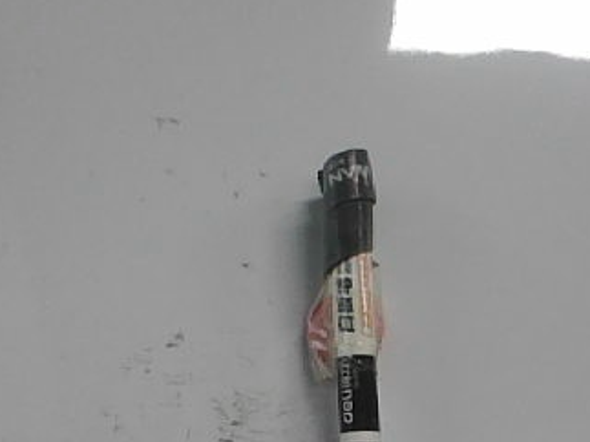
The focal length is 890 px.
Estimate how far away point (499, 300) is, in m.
0.356
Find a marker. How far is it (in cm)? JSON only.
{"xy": [347, 311], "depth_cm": 32.8}
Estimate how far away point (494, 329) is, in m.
0.354
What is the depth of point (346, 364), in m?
0.324
